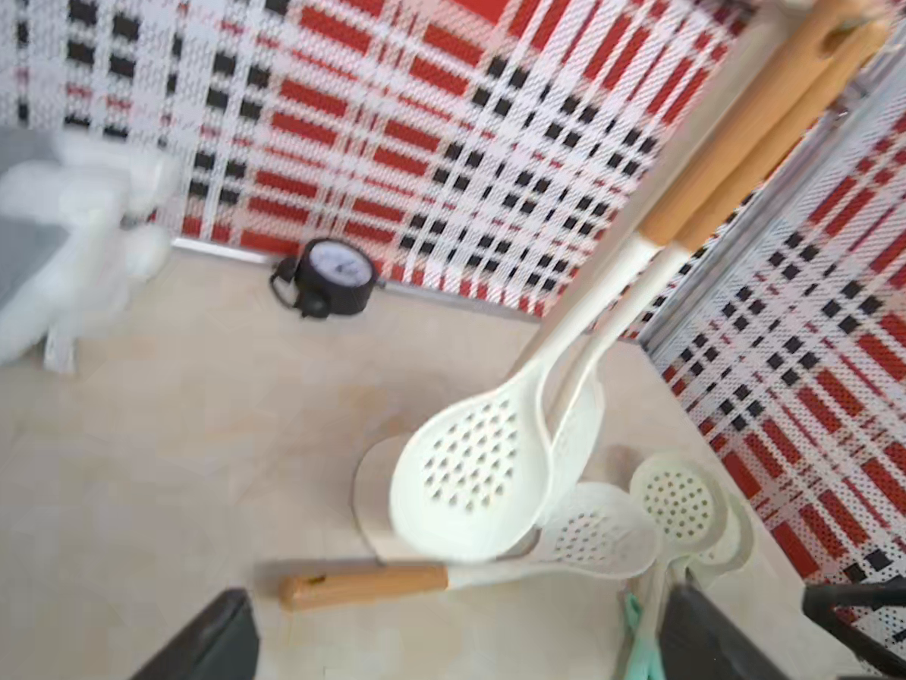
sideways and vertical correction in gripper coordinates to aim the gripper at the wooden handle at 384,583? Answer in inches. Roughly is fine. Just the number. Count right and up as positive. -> (-2, -9)
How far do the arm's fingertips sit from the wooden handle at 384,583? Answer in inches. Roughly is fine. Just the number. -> 11
